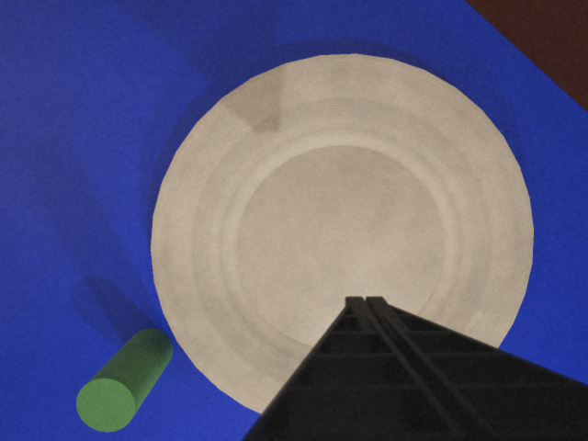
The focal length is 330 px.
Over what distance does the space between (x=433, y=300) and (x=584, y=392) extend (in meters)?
0.182

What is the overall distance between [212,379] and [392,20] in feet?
0.912

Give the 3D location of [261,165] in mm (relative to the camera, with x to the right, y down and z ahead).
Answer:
(-22, -38, 224)

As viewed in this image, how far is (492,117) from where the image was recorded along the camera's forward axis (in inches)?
9.02

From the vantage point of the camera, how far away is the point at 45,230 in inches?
9.19

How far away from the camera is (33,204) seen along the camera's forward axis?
23.1 centimetres

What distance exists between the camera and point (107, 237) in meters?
0.235

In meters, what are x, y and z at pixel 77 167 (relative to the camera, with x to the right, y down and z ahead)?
(-0.152, -0.037, 0.228)

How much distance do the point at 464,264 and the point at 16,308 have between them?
12.98 inches

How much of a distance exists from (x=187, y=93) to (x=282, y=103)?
6.7 centimetres

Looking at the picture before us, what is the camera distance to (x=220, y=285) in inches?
9.14

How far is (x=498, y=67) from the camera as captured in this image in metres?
0.225

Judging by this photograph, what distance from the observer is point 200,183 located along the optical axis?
21.8cm

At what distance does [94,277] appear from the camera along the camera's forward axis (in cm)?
23.9

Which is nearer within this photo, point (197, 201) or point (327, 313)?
point (197, 201)

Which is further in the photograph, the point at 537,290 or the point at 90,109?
the point at 537,290
